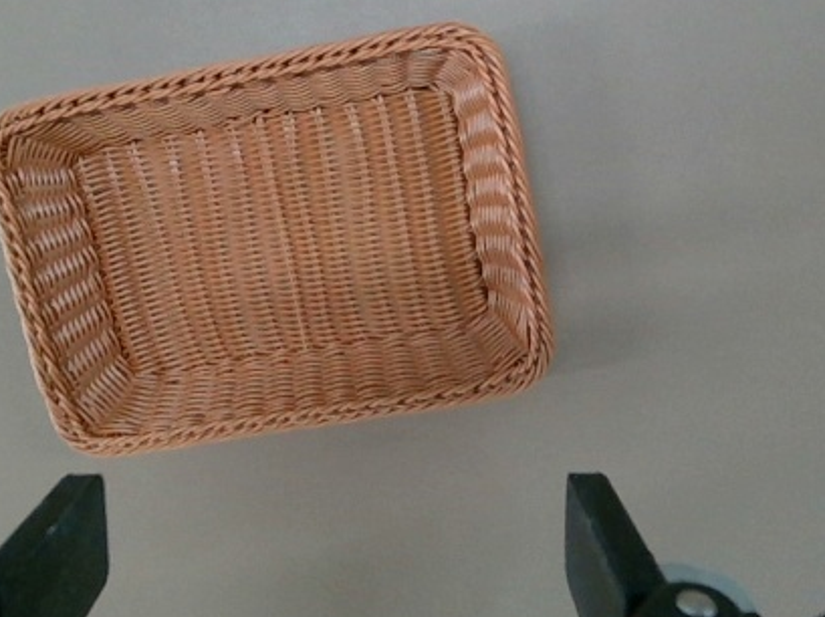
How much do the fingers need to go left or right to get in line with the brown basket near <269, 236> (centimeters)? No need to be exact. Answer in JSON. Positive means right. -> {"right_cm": -8}
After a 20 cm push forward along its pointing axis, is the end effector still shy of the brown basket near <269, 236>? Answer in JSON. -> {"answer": true}
